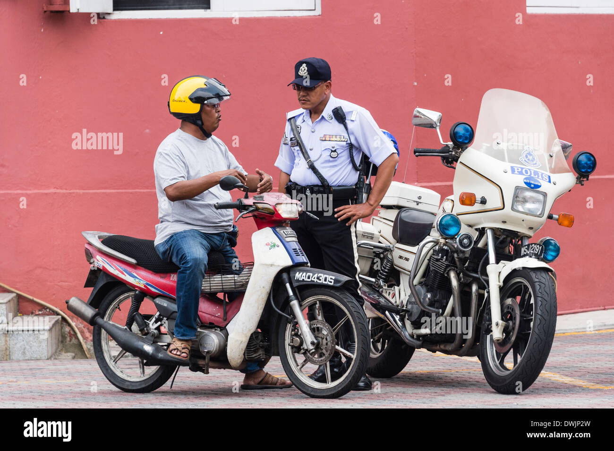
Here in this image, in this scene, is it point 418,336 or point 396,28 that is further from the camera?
point 396,28

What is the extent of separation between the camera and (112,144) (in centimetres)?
1700

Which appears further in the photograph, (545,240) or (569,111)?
(569,111)

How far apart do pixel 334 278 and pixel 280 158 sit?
2.26 metres

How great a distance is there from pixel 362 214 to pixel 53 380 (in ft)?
10.9

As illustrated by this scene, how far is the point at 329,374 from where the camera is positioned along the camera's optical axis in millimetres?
10250

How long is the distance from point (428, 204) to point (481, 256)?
1.54 m

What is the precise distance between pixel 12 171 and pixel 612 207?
21.3 feet

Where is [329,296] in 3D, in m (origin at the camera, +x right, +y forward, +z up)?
(0.14, 10.06, -0.43)

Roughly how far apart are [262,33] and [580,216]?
4039 millimetres

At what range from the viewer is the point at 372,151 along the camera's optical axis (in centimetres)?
1131

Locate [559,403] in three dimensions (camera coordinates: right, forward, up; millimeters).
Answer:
(1486, 9908, -1045)

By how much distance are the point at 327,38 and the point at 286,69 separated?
52cm

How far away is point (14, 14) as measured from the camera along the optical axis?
16.9 meters

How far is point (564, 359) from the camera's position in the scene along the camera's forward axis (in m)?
14.1

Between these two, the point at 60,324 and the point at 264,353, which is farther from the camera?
the point at 60,324

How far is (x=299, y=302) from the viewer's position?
1030cm

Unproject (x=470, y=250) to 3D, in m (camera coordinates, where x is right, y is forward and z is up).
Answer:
(1.09, 11.25, -0.16)

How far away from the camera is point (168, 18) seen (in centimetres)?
1717

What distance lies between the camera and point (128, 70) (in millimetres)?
17063
